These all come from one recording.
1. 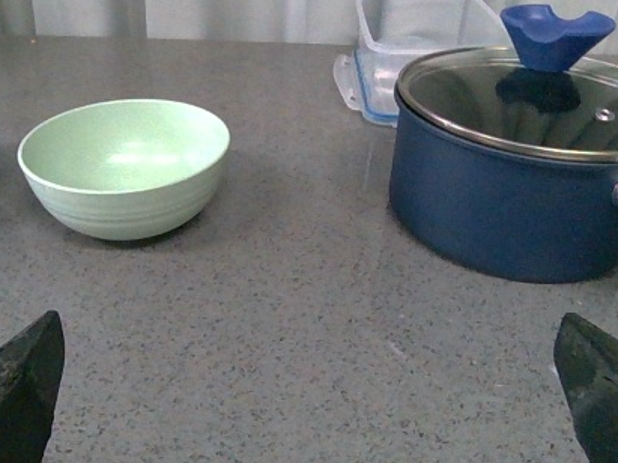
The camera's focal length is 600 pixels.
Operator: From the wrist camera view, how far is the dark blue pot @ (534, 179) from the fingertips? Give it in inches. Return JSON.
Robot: {"estimate_in": 10.3}
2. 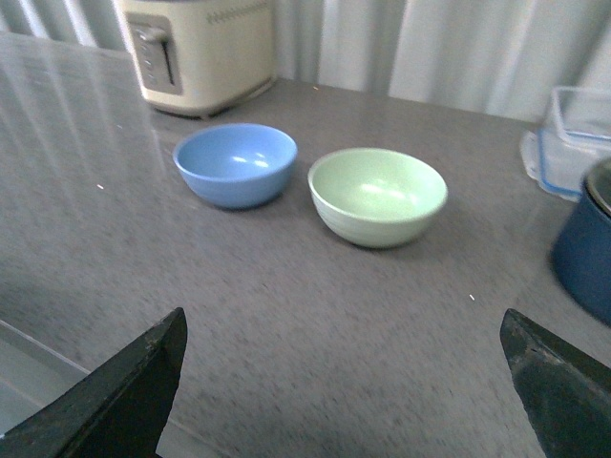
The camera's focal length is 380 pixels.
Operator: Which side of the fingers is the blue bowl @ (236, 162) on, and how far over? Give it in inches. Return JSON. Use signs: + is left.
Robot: {"left_in": 3.8}
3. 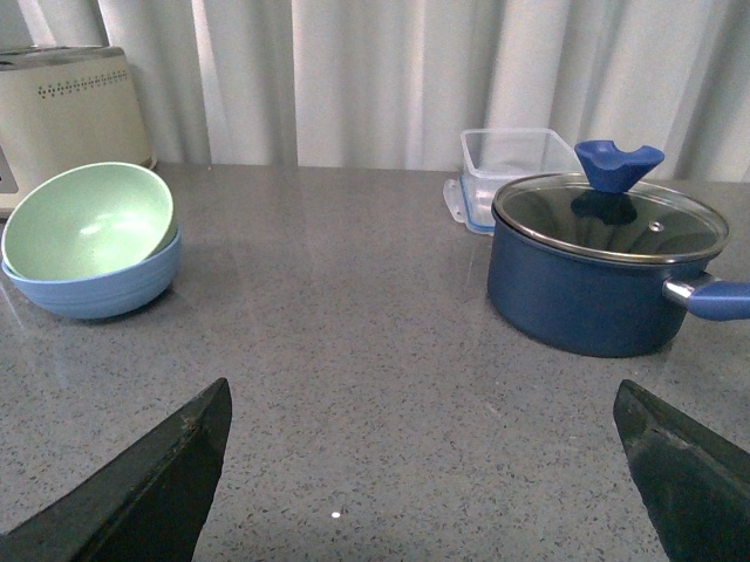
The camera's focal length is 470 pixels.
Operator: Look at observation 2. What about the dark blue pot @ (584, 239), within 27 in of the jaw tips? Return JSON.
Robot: {"estimate": true}
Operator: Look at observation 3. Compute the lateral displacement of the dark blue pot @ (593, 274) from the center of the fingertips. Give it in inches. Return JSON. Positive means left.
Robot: {"left_in": -5.5}
